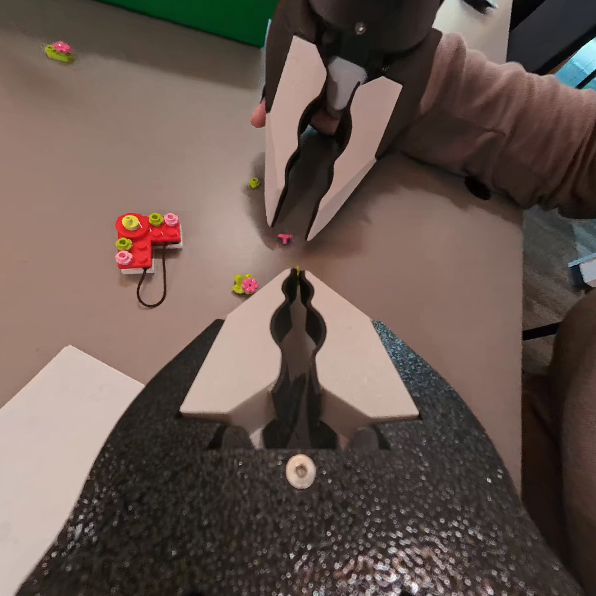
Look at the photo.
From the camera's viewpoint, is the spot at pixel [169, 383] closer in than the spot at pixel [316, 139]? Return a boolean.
true
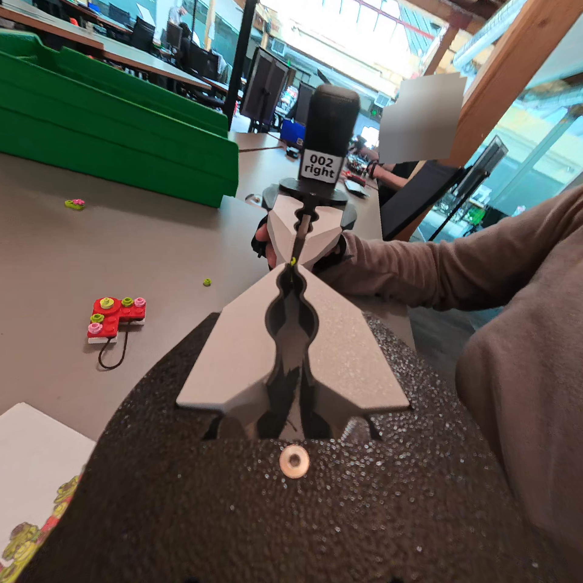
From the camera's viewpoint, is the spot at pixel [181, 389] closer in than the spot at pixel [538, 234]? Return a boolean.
true
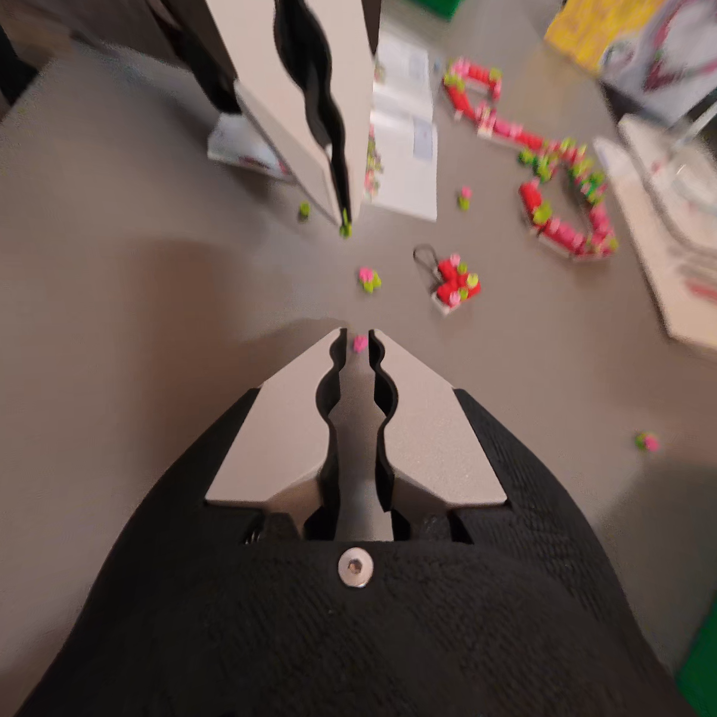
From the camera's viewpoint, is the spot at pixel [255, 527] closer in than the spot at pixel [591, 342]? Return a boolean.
true
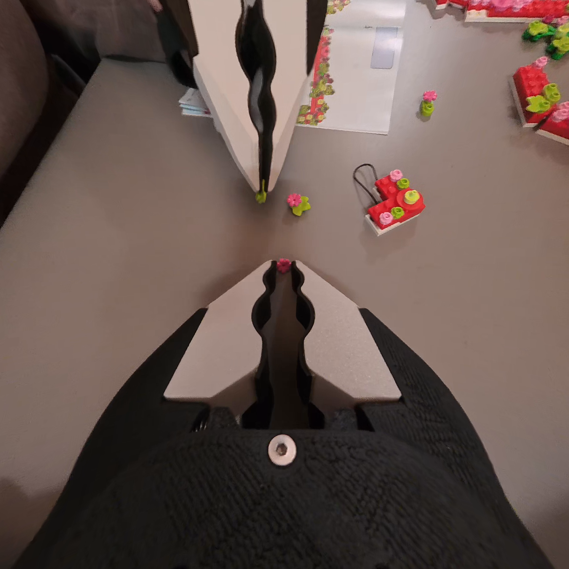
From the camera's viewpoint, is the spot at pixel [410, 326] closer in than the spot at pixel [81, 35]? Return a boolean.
true
